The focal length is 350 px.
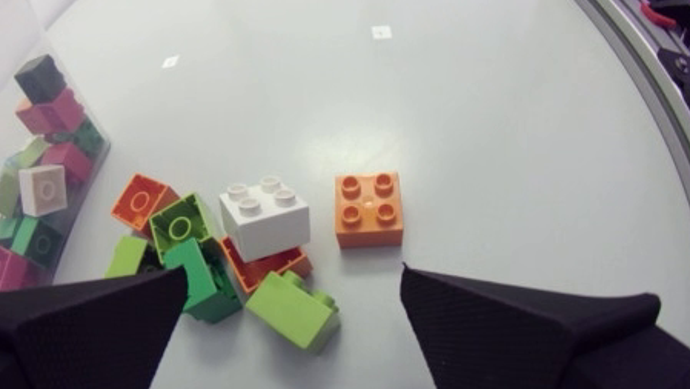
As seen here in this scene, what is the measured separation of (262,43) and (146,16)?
225mm

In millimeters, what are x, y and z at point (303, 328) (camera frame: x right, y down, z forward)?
(-15, 51, 126)

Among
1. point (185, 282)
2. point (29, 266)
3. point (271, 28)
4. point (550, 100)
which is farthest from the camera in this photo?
point (271, 28)

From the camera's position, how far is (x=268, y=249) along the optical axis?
14.3 centimetres

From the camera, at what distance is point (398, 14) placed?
273mm

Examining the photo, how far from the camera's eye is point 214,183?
8.03 inches

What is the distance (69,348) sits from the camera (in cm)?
4.2

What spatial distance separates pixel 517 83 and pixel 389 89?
0.095 meters

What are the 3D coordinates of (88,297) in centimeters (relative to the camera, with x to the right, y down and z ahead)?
(-4.8, 2.0, 5.1)

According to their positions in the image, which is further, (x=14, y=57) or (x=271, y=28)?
(x=271, y=28)

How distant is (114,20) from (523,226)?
1.782ft

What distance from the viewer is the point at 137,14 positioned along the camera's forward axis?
36.7 cm

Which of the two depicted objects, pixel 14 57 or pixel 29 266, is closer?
pixel 14 57

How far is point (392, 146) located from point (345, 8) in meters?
0.165

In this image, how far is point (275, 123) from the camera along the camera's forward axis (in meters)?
0.223

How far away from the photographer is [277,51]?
264mm

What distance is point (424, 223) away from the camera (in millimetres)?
177

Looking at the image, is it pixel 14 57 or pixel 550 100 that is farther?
pixel 550 100

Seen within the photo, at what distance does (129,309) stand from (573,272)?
0.192 metres

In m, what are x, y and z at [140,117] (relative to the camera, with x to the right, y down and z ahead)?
(-0.168, -0.064, 0.248)

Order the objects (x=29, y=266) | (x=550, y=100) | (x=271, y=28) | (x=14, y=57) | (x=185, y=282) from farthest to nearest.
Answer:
(x=271, y=28), (x=550, y=100), (x=29, y=266), (x=14, y=57), (x=185, y=282)

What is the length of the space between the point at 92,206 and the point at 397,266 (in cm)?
21.5

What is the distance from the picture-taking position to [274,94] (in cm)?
23.7
